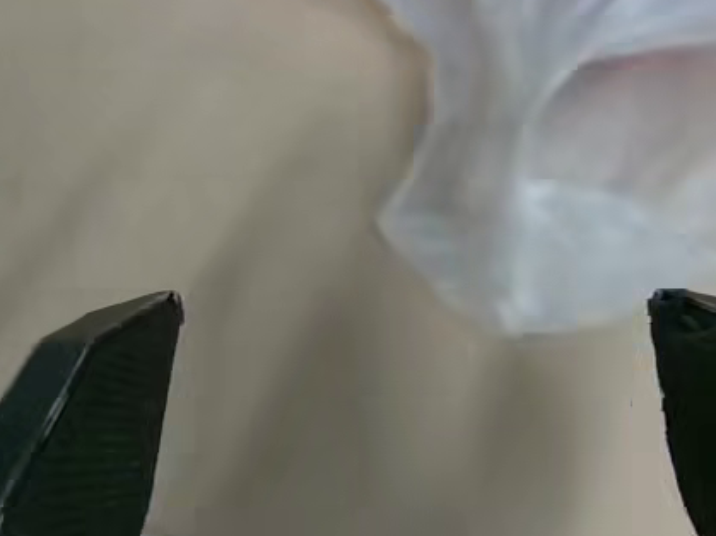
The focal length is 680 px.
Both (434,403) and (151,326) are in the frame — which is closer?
(151,326)

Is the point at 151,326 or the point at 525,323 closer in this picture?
the point at 151,326

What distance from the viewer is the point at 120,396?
0.08m

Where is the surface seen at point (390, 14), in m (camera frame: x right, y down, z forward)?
(0.009, -0.068, 0.180)

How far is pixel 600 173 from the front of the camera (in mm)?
163

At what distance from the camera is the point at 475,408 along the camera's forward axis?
139mm

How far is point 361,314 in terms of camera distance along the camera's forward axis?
0.483ft

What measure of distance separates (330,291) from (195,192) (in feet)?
0.13

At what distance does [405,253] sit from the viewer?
15.3 cm

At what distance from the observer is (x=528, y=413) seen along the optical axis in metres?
0.14

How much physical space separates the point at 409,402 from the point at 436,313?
2.1cm

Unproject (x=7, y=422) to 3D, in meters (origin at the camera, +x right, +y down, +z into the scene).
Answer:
(-0.033, 0.014, 0.062)

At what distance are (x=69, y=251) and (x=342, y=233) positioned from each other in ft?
0.20

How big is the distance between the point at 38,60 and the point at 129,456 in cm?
13.2

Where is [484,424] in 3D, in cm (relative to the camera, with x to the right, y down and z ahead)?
(2.6, 3.2, 13.8)

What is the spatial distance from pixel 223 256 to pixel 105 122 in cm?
4.8

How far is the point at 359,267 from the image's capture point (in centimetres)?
15.2

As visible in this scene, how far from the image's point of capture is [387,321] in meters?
0.15

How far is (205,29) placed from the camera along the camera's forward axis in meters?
0.18
